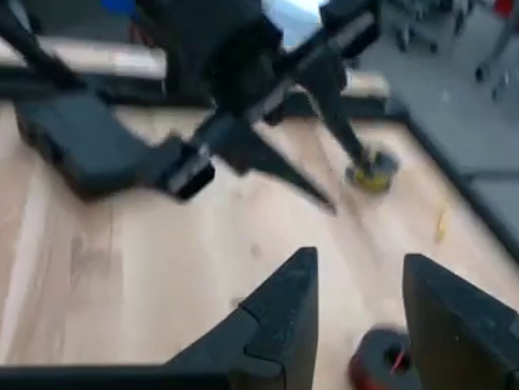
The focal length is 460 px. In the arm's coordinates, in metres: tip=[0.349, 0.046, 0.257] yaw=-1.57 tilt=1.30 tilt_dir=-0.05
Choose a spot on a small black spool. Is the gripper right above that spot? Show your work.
Small black spool: pixel (382, 369)
Spot straight below the gripper: below the picture
Offset right in the picture ≈ 0.088 m
Offset up in the picture ≈ 0.138 m
Picture right, in the arm's axes = (cos(yaw), sin(yaw)) = (cos(-1.57), sin(-1.57)) = (0.001, -1.000)
Picture up, in the arm's axes = (-sin(yaw), cos(yaw)) = (1.000, 0.001)
Move = offset right × picture right + offset up × picture up = 0.088 × (0.001, -1.000) + 0.138 × (1.000, 0.001) = (0.138, -0.088) m
Goal = tip + move = (0.349, 0.046) + (0.138, -0.088) = (0.487, -0.042) m
Length of the move = √(0.138² + (-0.088)²) = 0.164 m
Lined up (within 0.02 m)? 0.164 ≥ 0.02, so no
